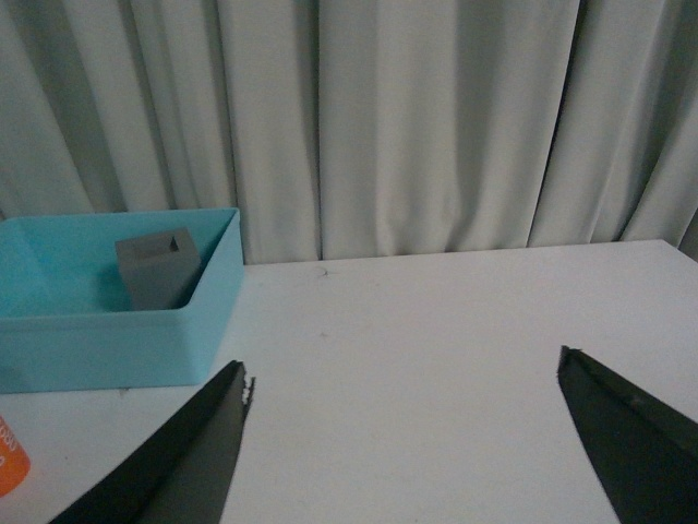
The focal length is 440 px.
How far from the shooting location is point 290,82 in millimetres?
523

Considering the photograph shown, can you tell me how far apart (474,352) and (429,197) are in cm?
23.9

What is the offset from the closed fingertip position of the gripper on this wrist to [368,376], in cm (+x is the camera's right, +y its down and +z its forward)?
(1.2, 9.3, 36.0)

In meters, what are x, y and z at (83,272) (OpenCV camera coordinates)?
(-0.387, 0.008, 0.627)

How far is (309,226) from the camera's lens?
63.5cm

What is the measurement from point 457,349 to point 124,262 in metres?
0.396

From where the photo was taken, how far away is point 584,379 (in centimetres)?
9.1

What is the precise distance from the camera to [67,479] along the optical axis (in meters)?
0.366

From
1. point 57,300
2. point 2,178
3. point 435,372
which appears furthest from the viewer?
point 57,300

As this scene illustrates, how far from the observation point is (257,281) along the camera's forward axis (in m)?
0.621

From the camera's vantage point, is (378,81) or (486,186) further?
(486,186)

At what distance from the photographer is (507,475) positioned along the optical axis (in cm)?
36.0

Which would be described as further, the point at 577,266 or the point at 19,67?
the point at 577,266

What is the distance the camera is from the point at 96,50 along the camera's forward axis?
48.2 centimetres

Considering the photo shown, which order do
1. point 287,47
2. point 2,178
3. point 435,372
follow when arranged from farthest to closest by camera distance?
point 2,178 > point 287,47 > point 435,372

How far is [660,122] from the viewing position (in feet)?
1.935

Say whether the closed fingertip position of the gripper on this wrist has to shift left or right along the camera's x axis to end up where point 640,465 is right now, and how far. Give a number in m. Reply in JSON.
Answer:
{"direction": "right", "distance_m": 0.043}

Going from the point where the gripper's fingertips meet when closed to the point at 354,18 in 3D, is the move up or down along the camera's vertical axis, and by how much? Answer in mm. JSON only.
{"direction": "up", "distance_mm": 291}

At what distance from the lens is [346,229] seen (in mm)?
638

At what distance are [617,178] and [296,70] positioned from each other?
1.572 feet

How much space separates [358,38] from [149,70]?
245 mm

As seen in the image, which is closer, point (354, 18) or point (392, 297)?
point (354, 18)

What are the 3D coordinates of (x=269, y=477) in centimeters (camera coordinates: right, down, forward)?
(-6.7, 17.7, 36.3)

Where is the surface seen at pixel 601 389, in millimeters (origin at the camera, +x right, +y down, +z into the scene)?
(49, 24, 84)

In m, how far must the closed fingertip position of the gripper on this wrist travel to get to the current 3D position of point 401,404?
0.348

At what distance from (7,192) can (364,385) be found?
0.529 m

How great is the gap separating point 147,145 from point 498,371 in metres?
0.506
